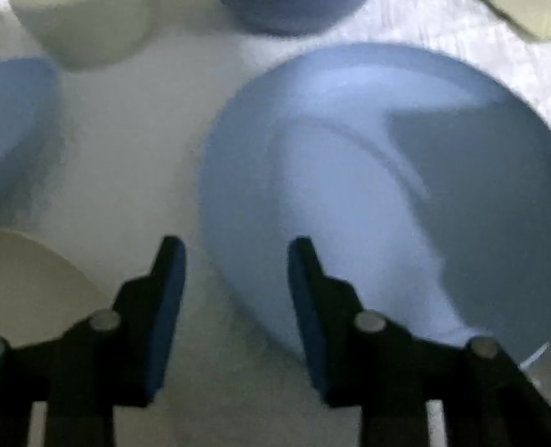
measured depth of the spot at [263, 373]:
148 millimeters
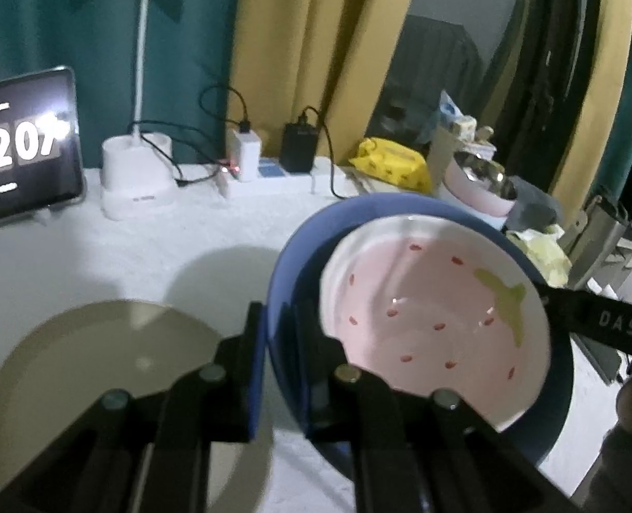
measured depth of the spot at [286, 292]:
131 millimeters
